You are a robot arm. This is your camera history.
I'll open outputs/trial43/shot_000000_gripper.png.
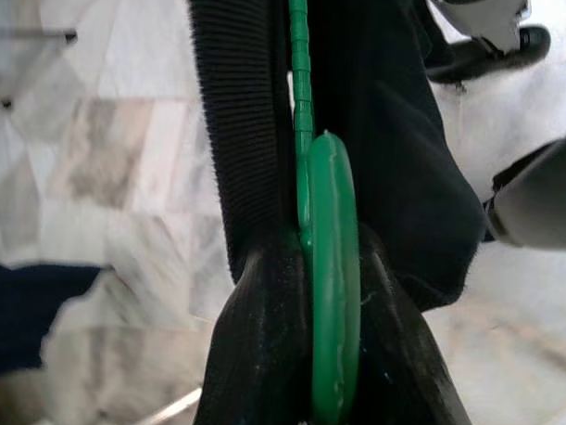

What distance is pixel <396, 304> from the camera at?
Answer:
0.061 metres.
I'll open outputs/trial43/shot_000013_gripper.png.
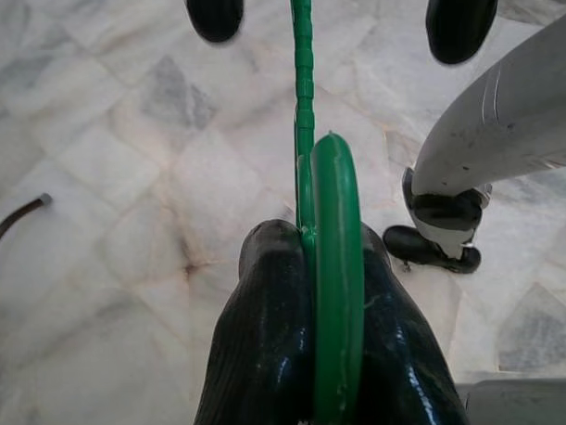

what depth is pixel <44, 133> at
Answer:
0.971 metres.
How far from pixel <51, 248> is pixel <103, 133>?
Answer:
0.309 metres.
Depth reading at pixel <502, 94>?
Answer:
0.281 metres.
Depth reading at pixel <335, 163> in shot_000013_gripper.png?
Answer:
0.062 metres.
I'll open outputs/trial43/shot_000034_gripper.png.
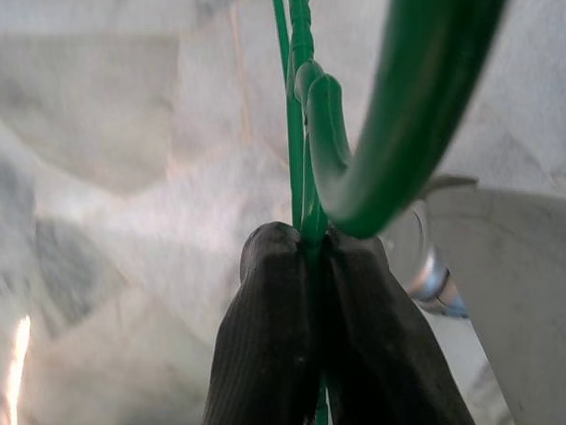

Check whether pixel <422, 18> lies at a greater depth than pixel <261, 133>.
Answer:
No.
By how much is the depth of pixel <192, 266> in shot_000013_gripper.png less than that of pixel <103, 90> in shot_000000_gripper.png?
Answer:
0.236 metres.
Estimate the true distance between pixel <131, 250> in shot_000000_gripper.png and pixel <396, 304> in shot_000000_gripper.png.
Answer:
1.086 metres.
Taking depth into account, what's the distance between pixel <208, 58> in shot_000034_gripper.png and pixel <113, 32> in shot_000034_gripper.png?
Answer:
0.161 metres.
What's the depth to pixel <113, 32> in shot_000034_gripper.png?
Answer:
0.610 metres.
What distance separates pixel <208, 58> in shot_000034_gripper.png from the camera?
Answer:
0.615 metres.
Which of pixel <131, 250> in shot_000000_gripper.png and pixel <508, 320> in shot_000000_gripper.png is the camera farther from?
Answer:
Pixel <131, 250> in shot_000000_gripper.png.
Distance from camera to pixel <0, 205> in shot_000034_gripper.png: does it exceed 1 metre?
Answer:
No.
